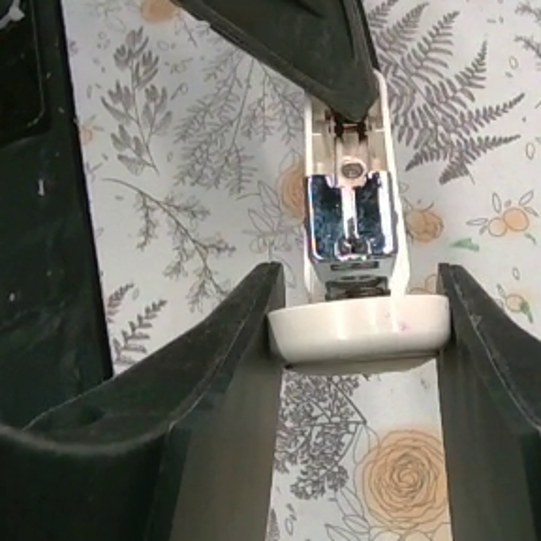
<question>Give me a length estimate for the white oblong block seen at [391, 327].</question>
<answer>2.8 centimeters.</answer>
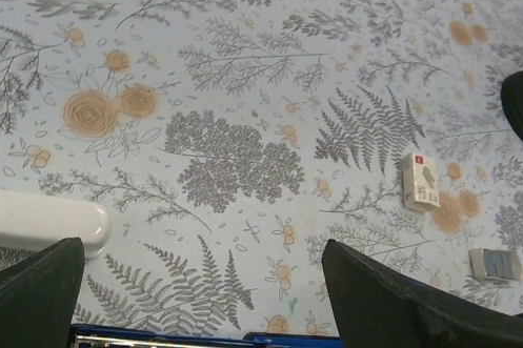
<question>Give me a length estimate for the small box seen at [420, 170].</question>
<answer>5.7 centimeters.</answer>
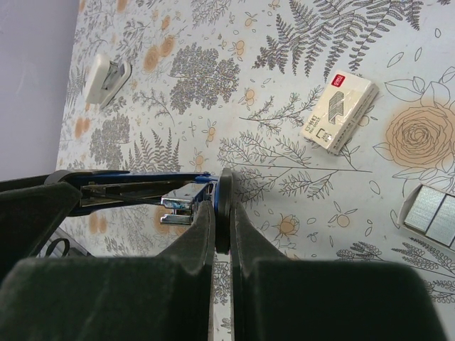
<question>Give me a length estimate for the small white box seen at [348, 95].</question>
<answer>5.2 centimeters.</answer>
